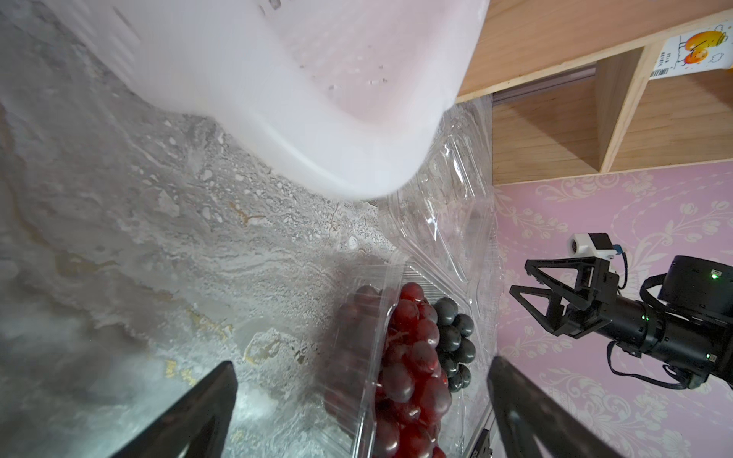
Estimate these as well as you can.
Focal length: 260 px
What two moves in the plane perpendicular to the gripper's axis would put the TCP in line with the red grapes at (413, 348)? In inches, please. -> 1.1 inches to the right, then 1.5 inches down
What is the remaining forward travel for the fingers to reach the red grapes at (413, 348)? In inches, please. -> 1.6 inches
